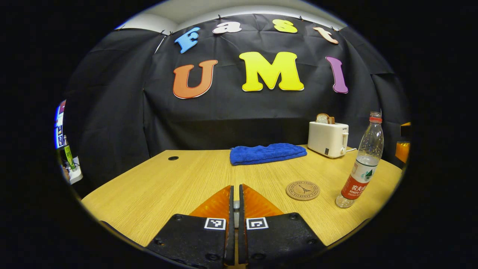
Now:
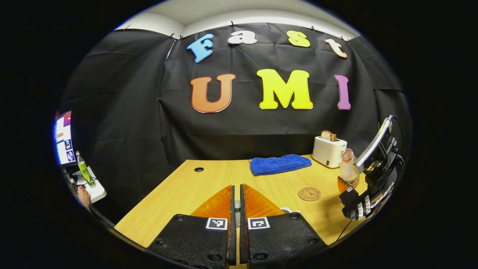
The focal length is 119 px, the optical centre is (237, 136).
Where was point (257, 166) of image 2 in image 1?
[237, 154]
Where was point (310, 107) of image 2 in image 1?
[301, 88]
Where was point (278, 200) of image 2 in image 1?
hidden
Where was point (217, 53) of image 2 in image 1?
[201, 43]
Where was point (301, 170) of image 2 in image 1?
[294, 160]
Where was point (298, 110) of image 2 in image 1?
[286, 91]
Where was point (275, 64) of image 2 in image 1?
[259, 47]
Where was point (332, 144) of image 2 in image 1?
[331, 127]
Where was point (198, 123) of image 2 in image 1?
[178, 110]
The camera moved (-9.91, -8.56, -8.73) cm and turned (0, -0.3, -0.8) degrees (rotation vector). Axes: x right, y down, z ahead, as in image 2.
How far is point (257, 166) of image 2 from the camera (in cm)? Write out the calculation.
Match in image 1: (237, 154)
Lens distortion: too large to triangulate
Estimated depth ≈ 58.3 cm
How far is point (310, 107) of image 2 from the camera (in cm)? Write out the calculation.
Match in image 1: (301, 88)
Lens distortion: too large to triangulate
Estimated depth ≈ 62.8 cm
